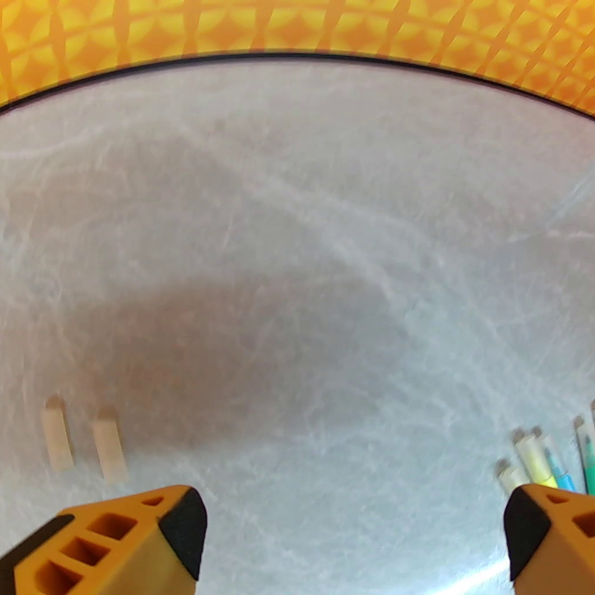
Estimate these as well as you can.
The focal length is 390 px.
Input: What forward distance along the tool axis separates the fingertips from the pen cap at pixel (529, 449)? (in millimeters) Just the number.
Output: 102
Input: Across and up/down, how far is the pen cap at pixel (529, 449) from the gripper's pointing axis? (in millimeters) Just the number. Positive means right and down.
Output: [138, 111]
